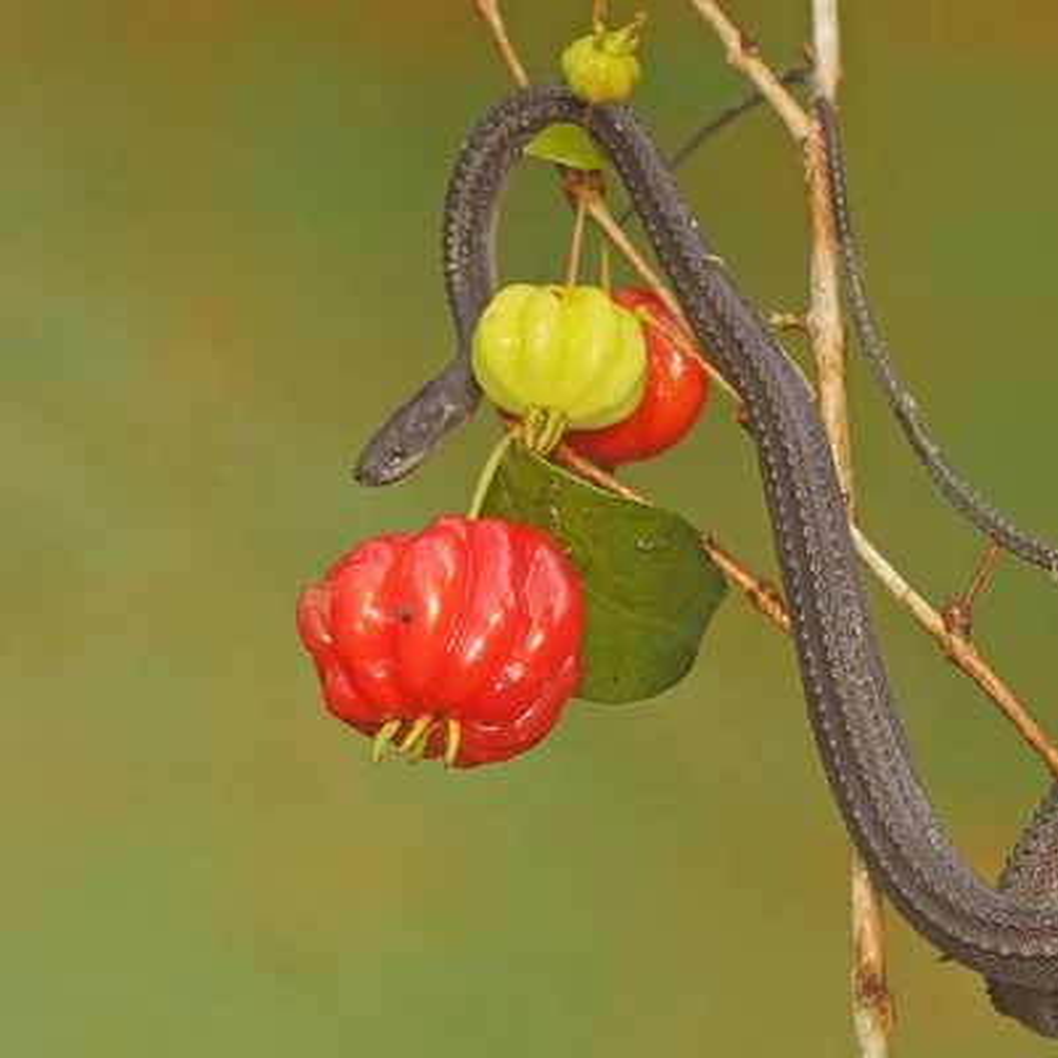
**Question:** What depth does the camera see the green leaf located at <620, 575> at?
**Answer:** 295 mm.

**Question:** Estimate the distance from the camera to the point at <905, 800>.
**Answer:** 289 mm.

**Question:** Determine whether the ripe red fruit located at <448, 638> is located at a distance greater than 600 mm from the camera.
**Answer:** No.

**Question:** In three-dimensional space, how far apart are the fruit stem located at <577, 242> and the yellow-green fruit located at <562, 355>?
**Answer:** 19 mm.

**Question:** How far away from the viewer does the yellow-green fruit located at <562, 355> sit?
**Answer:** 292 mm.

